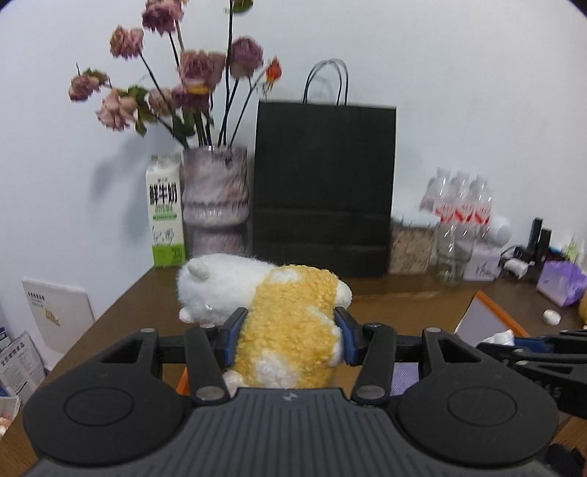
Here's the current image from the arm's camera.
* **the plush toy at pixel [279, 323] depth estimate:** 0.115m
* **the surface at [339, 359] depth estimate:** 0.107m
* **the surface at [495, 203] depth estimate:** 0.584m
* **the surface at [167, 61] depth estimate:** 0.497m
